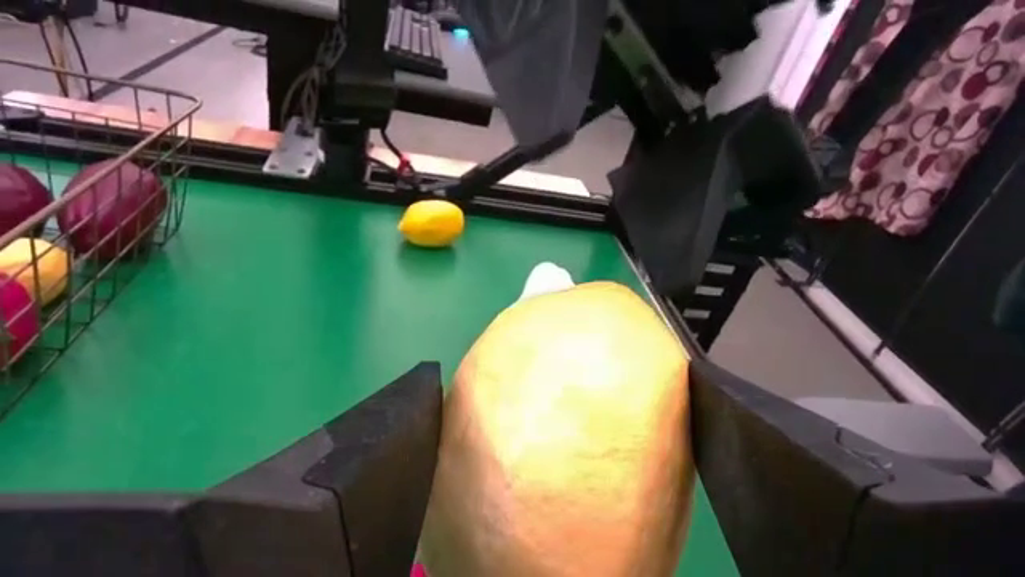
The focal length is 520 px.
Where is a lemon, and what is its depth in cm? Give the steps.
Position in the image: (433, 223)
Opposite edges: (401, 222), (463, 222)
Apparent size = 463 - 401 = 62 px
Physical size ≈ 6.6 cm
Depth = focal length * physical size / apparent size = 520 * 6.6 / 62 = 55.4 cm
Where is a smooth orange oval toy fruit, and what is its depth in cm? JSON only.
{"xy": [564, 489], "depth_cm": 8.6}
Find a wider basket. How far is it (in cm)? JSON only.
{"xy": [108, 218], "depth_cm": 39.1}
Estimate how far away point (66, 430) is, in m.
0.304
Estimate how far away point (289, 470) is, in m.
0.062
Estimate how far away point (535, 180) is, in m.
0.782
